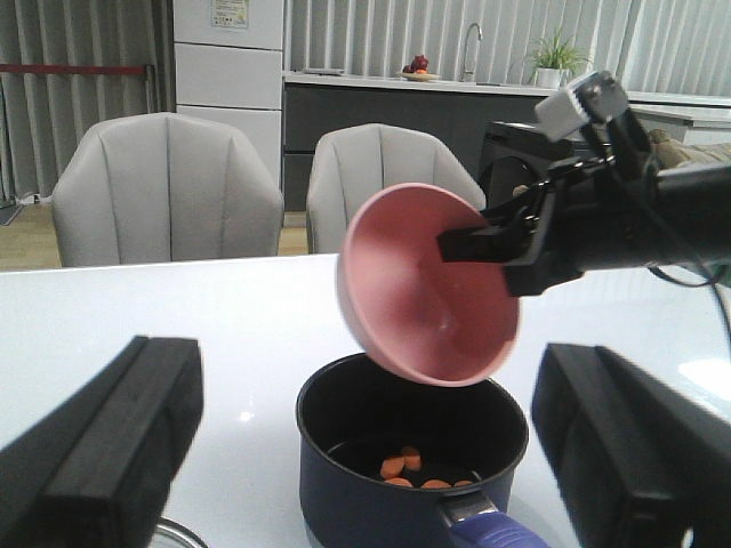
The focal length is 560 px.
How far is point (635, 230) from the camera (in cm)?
31.4
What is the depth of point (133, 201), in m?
1.244
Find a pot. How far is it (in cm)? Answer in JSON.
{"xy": [359, 411], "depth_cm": 51.8}
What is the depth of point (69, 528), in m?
0.077
